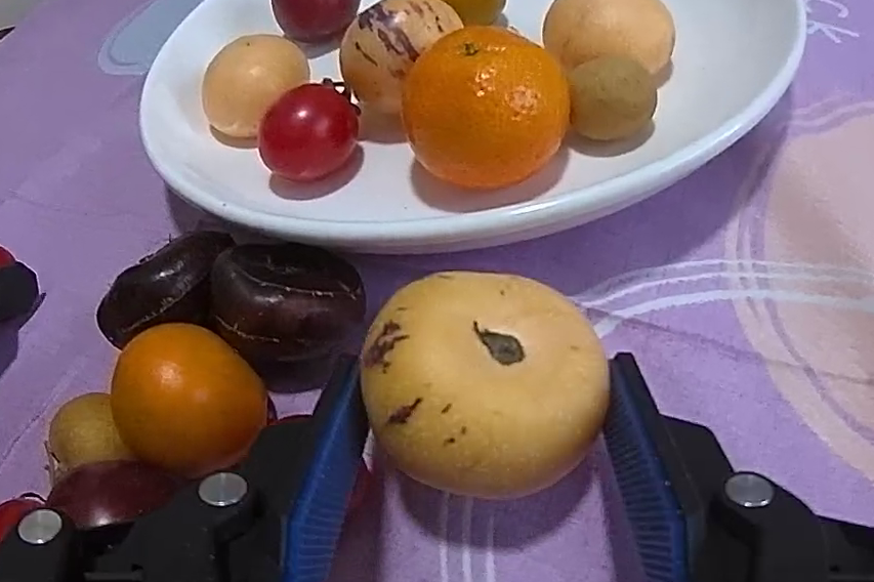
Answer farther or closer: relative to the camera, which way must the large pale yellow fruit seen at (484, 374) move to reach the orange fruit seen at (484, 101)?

farther

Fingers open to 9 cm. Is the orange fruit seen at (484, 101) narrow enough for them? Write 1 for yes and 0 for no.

1

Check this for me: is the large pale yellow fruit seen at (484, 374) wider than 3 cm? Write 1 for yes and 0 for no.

1

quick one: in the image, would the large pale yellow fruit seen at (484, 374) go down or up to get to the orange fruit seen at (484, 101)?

up

